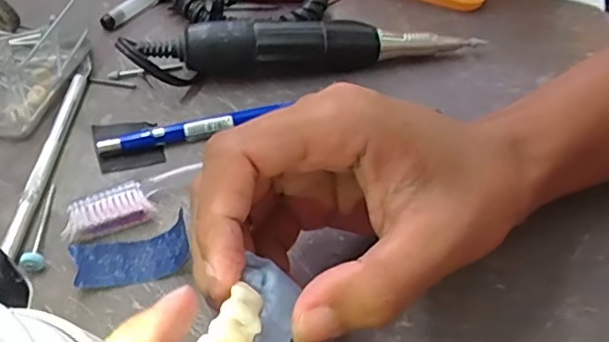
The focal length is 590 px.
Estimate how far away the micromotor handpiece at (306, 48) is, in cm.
32.4
